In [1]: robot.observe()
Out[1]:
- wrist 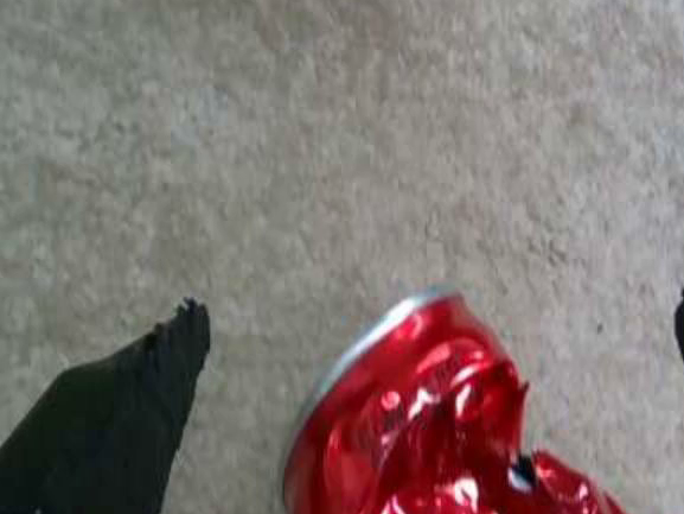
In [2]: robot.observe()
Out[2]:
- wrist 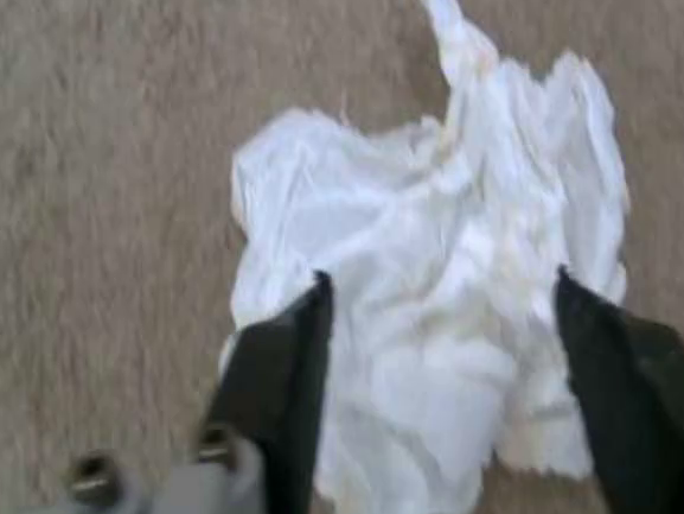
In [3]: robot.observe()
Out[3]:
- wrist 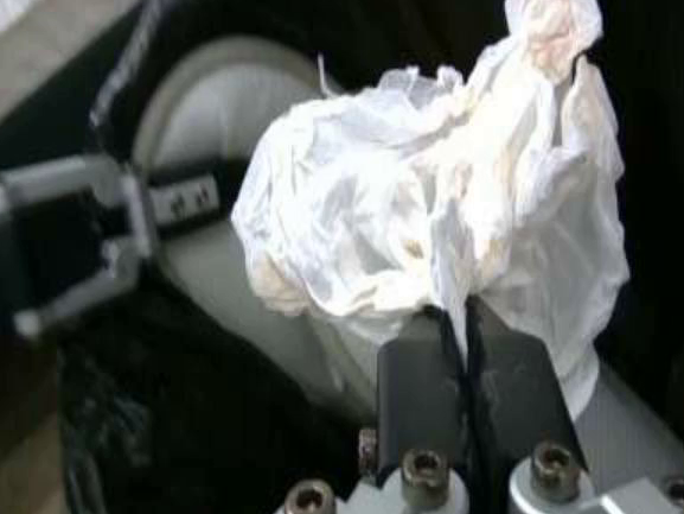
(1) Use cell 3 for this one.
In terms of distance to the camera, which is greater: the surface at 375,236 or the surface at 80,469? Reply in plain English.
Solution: Between the surface at 375,236 and the surface at 80,469, the one lying at greater depth is the surface at 80,469.
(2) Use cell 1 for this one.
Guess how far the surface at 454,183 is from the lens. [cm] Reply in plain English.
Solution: The picture puts the surface at 454,183 at a depth of 20 cm.
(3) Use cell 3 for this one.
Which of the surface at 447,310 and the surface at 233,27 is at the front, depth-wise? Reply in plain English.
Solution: Comparing how far the surface at 447,310 and the surface at 233,27 are from the camera, the nearer is the surface at 447,310.
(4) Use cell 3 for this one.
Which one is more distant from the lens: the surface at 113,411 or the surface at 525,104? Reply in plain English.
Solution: Looking at the surface at 113,411 and the surface at 525,104, the one further back is the surface at 113,411.
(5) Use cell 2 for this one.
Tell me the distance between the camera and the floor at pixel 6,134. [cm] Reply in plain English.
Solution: The estimated depth of the floor at pixel 6,134 from the camera is 18 cm.
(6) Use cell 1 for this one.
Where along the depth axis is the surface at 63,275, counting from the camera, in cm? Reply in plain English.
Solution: Along the camera's viewing axis, the surface at 63,275 is 16 cm out.
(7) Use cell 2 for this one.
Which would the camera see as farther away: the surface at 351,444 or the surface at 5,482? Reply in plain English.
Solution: For the surface at 351,444 versus the surface at 5,482, the deeper object is the surface at 5,482.
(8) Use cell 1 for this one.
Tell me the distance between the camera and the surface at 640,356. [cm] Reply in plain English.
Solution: The picture puts the surface at 640,356 at a depth of 19 cm.
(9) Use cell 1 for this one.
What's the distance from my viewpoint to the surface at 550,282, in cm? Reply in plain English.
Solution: The picture puts the surface at 550,282 at a depth of 19 cm.
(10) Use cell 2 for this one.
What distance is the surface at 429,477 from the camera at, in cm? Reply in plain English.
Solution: The distance between the lens and the surface at 429,477 is 12 cm.
